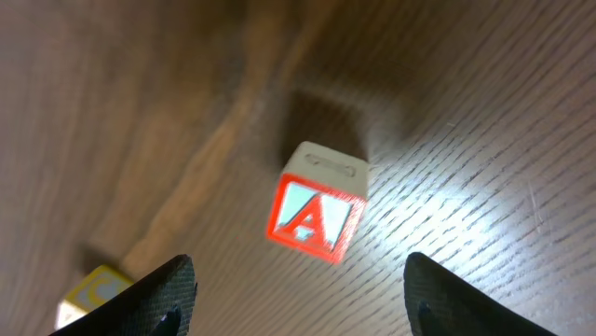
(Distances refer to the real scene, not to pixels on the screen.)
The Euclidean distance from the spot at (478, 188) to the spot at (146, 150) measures 5.8 inches.
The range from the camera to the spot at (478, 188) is 4.5 inches.
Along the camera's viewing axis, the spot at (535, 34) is 3.6 inches out.
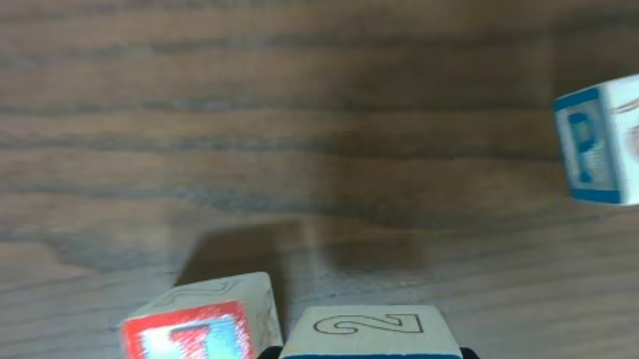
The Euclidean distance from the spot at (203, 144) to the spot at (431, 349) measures 3.7 inches.
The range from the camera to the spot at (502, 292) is 5.3 inches.
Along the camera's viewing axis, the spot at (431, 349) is 2.9 inches out.
